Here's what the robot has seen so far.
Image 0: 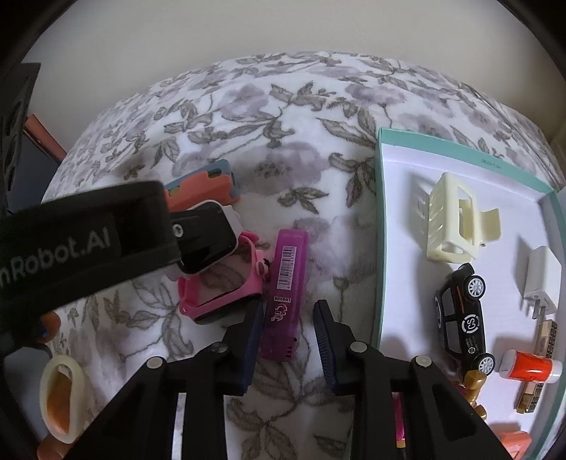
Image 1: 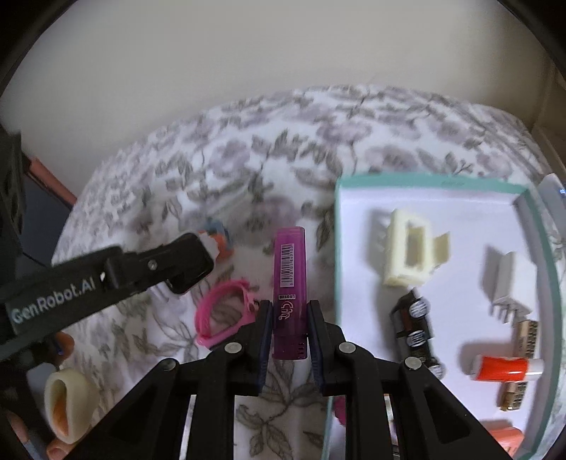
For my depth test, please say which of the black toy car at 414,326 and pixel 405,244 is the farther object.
Pixel 405,244
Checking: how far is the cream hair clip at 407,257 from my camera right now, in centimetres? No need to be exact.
About 14 centimeters
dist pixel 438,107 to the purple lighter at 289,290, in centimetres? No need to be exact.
About 36 centimeters
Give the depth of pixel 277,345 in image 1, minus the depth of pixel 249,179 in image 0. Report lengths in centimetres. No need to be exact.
-6 centimeters
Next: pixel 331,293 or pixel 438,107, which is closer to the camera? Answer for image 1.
Pixel 331,293
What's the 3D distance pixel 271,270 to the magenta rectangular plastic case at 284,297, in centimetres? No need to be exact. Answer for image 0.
About 2 centimeters
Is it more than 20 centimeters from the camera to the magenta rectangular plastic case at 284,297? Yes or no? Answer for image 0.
No
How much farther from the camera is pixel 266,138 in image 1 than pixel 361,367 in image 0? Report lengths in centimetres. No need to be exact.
20 centimeters
